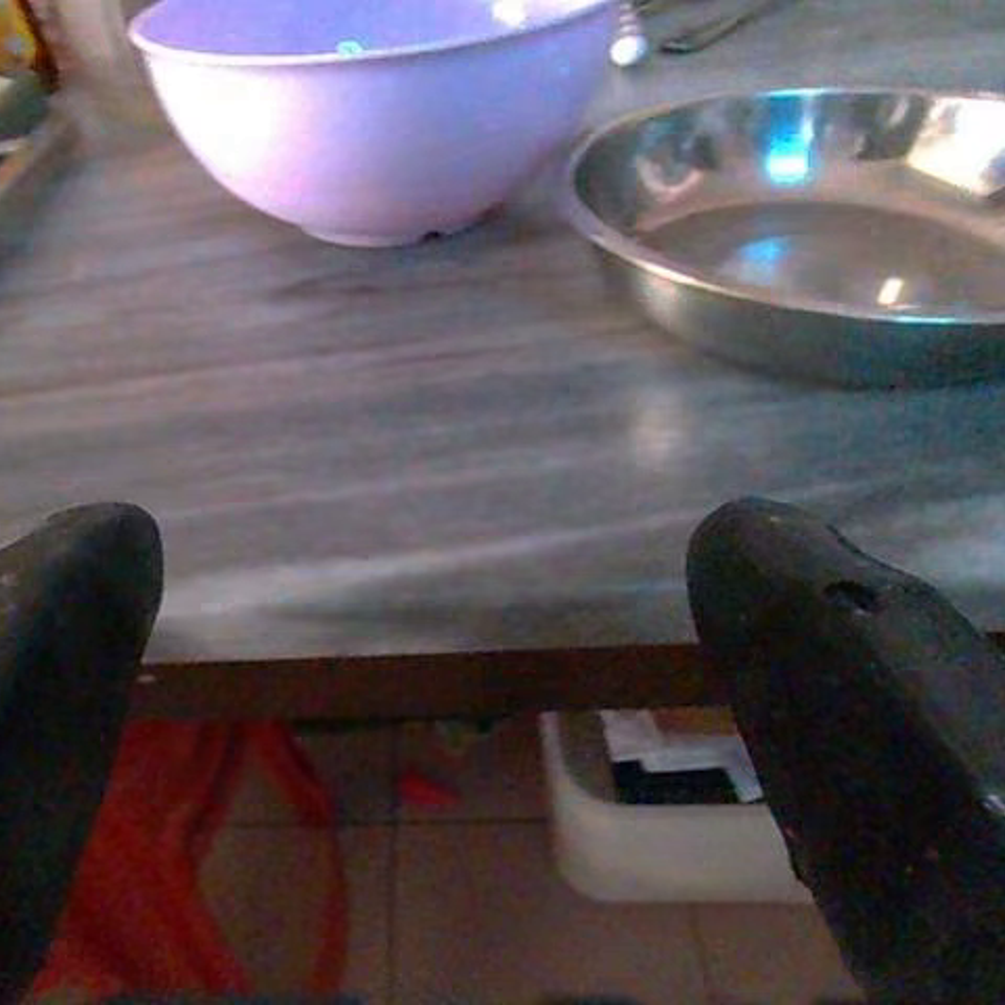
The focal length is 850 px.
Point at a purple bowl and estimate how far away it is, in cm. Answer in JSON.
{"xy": [369, 105], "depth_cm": 19.7}
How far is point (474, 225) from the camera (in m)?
0.26
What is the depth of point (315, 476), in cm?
17.8
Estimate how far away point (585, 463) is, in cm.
17.3
